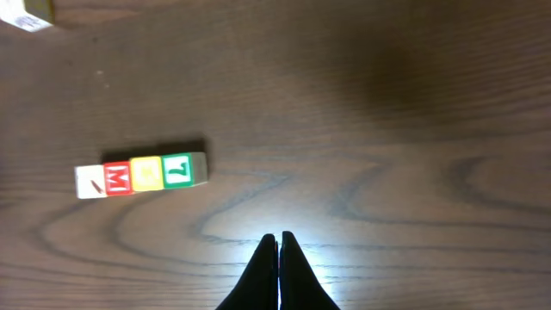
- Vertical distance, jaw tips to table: 16.1 centimeters
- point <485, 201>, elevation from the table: 0.0 centimeters
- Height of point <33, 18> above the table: 1.8 centimeters
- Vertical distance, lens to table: 25.4 centimeters
